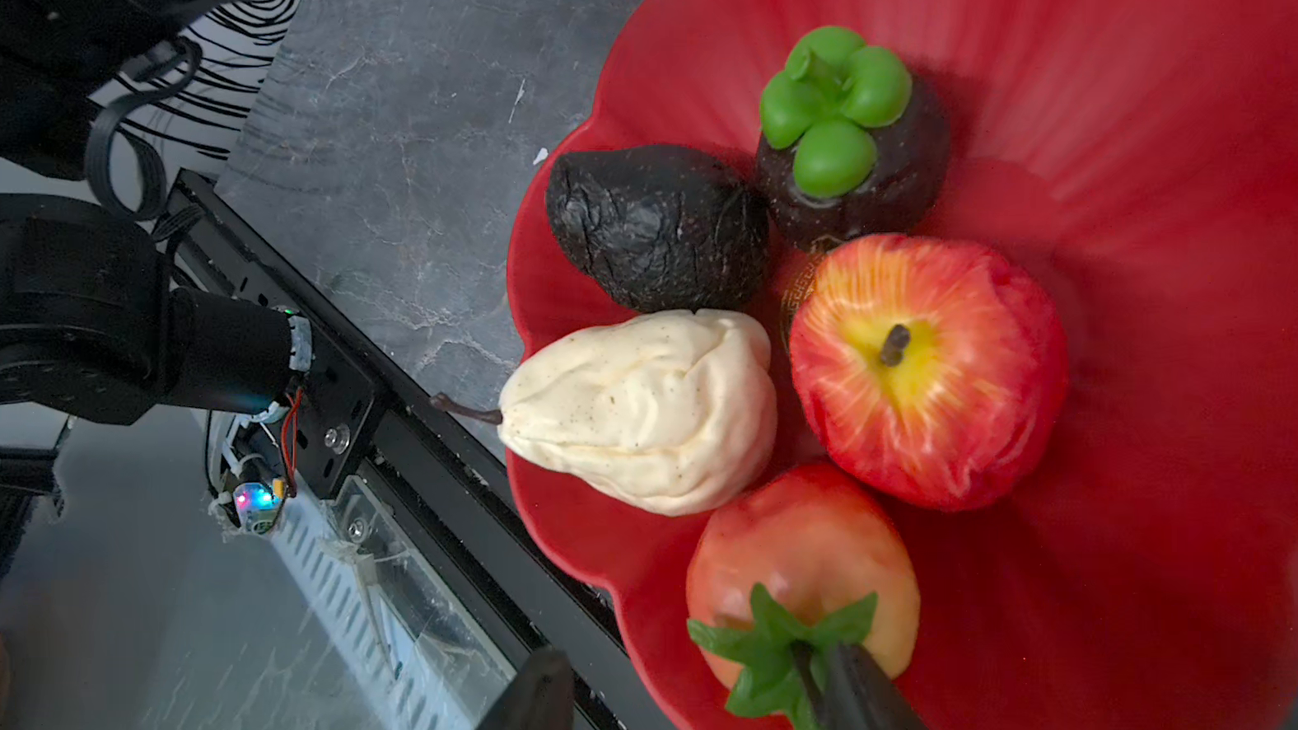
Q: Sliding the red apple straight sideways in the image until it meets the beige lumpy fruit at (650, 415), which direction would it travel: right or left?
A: left
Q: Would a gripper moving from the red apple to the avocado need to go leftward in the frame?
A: yes
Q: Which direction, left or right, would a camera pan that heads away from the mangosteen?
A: left
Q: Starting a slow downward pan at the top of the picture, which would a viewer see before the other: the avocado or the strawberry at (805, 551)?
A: the avocado
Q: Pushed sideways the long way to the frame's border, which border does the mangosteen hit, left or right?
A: left
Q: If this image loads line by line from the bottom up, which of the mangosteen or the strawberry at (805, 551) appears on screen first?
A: the strawberry
